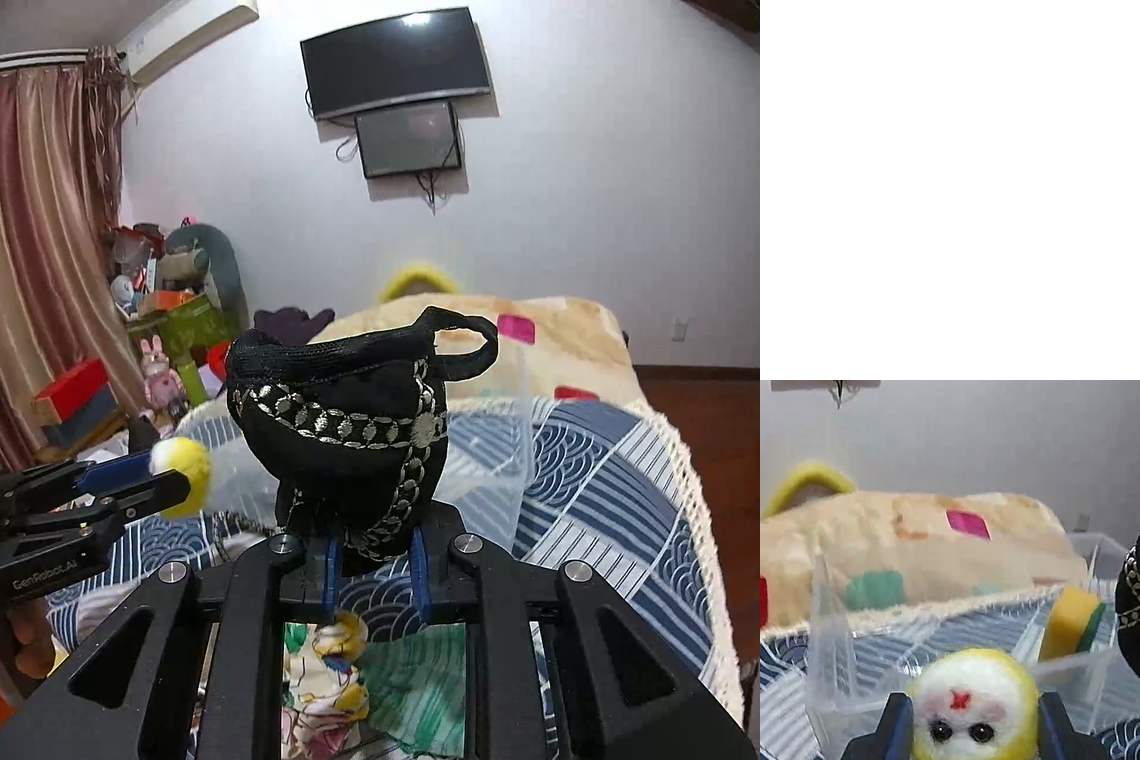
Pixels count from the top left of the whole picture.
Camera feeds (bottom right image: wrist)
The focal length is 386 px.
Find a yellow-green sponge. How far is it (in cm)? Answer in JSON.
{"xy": [1070, 618], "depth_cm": 23.9}
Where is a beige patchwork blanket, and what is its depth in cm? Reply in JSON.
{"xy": [900, 552], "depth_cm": 64.8}
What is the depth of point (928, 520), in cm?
74.7
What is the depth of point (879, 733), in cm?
10.0
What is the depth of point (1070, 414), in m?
1.552
